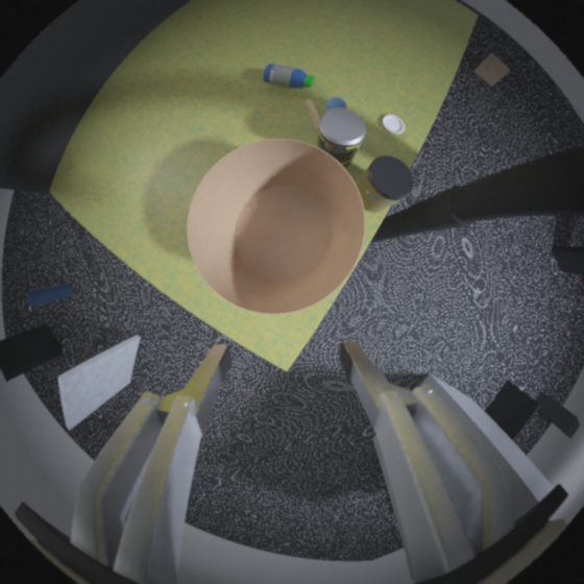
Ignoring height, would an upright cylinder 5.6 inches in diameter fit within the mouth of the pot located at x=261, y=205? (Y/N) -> Y
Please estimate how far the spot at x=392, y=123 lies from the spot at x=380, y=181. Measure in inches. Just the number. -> 9.1
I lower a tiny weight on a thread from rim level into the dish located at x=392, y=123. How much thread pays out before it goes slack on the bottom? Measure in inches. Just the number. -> 0.2
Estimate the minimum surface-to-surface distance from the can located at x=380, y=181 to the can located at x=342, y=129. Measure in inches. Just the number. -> 1.4
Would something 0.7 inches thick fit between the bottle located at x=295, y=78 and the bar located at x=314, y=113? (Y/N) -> Y
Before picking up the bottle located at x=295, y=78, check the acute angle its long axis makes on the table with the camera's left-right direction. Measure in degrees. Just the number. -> 23
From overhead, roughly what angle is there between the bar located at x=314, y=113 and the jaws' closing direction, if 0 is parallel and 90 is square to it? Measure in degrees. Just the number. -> 76
